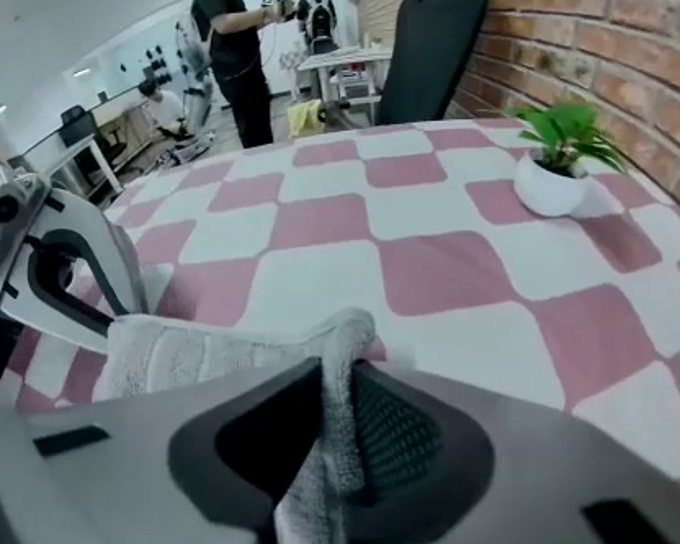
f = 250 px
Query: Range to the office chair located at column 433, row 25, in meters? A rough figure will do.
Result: 0.43m
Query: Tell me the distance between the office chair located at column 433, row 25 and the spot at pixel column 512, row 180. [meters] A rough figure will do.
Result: 0.60m
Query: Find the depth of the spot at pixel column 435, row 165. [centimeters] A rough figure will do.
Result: 24cm
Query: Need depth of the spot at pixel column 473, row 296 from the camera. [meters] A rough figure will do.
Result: 0.14m
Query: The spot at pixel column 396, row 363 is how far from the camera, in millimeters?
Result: 128mm
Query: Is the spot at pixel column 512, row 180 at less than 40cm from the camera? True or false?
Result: True
